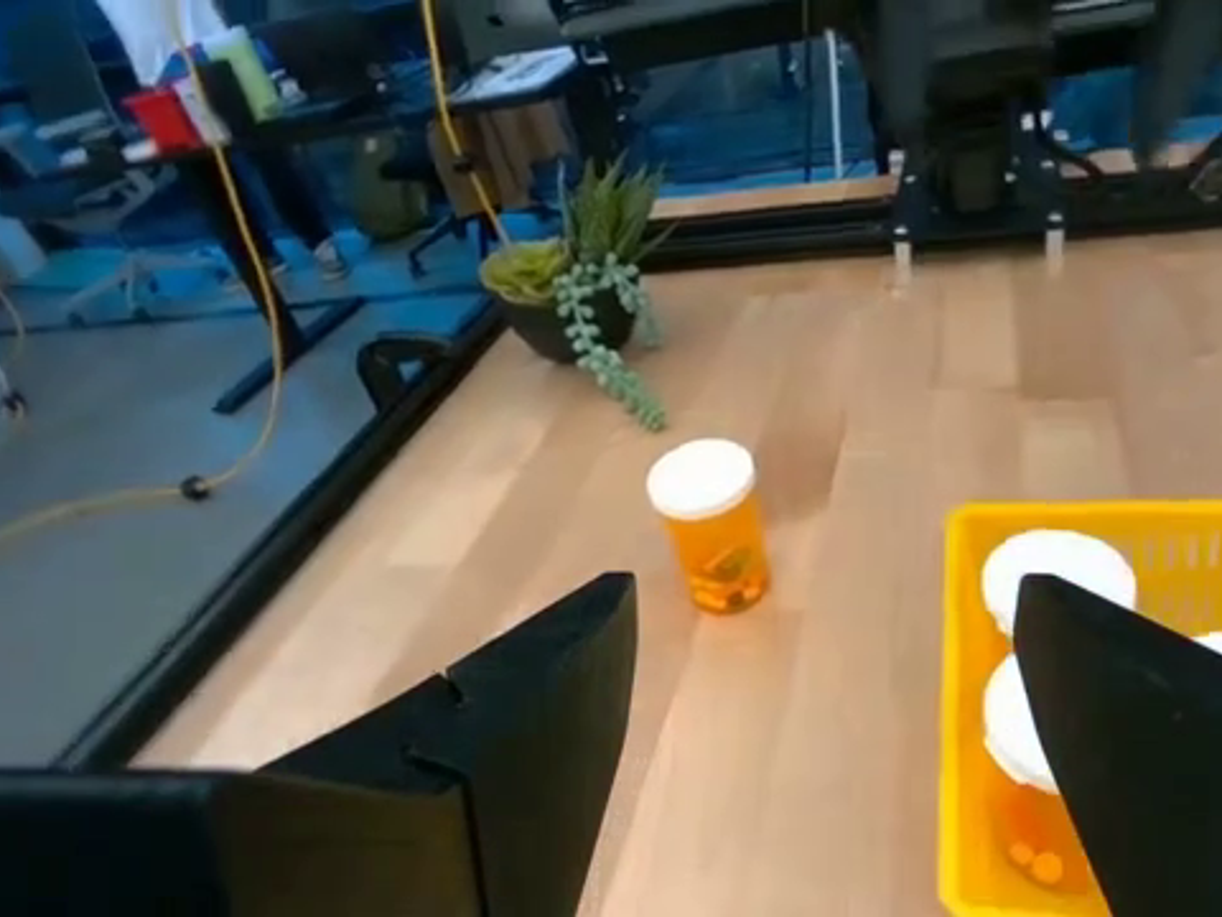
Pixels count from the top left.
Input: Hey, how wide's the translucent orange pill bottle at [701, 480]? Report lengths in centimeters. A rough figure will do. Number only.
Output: 4
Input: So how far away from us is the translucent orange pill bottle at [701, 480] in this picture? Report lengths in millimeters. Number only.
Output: 347
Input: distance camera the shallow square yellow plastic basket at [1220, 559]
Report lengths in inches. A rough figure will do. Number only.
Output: 12
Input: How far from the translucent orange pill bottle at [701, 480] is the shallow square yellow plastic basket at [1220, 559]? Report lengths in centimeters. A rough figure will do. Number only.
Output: 20
